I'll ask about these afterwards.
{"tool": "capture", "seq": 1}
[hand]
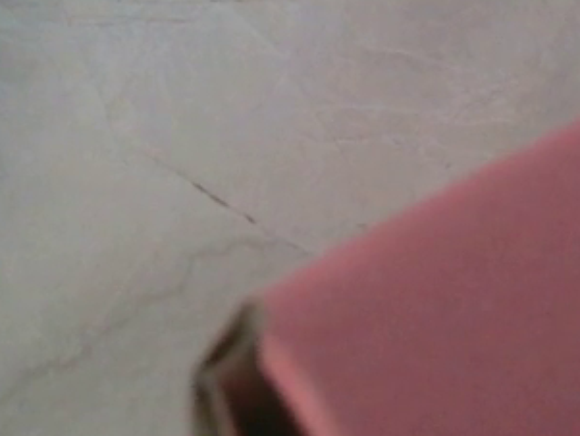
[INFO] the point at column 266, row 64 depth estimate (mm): 189
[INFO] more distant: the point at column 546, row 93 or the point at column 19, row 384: point at column 546, row 93
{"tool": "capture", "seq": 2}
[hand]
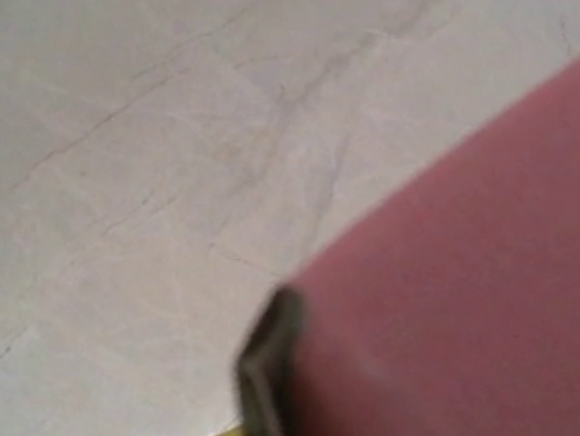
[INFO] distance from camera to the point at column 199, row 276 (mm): 286
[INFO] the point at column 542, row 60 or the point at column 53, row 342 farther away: point at column 542, row 60
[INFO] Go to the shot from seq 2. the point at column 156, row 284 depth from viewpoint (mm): 278
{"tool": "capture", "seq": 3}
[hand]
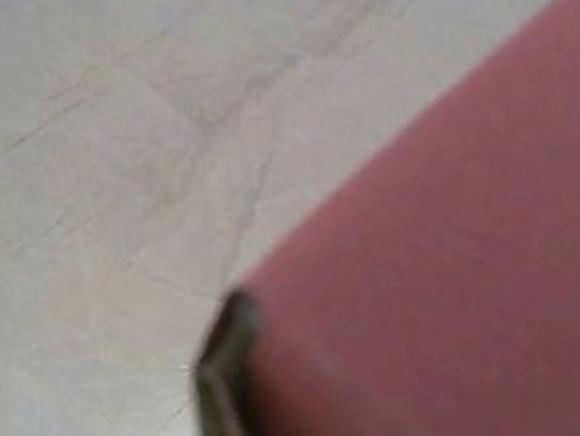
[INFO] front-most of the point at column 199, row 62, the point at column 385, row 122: point at column 199, row 62
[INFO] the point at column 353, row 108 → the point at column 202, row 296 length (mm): 108
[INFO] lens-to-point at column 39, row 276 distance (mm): 277
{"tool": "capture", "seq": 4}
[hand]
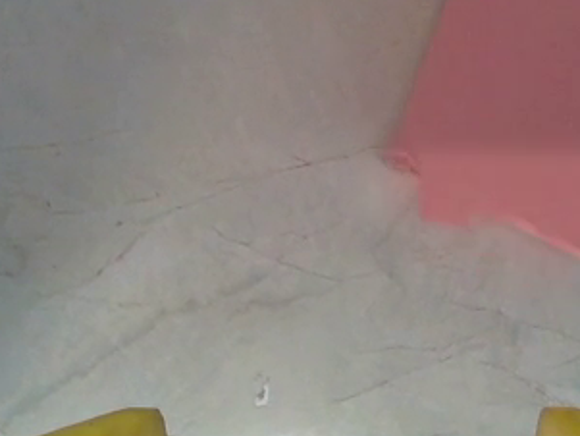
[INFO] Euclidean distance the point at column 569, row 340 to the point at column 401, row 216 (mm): 120
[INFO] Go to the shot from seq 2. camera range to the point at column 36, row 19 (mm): 250
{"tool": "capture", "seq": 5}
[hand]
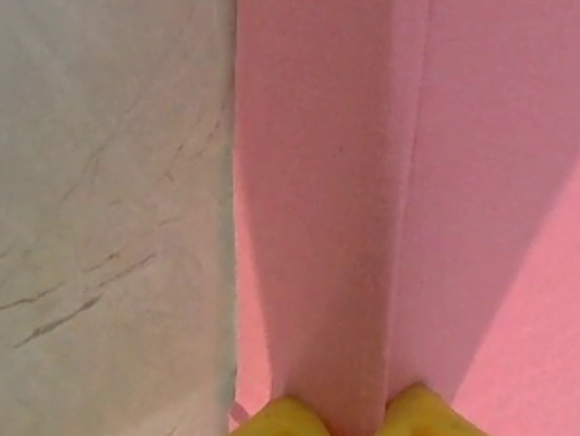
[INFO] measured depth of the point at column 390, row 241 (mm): 77
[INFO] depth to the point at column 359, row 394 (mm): 85
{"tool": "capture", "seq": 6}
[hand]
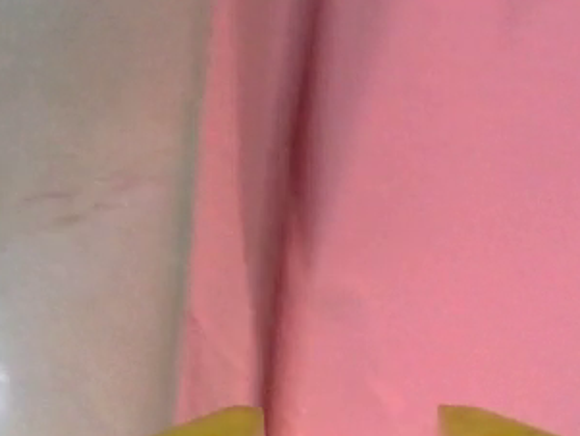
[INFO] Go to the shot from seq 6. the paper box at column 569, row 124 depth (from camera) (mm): 141
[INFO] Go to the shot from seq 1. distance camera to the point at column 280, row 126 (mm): 180
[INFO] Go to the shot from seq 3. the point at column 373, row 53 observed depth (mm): 346
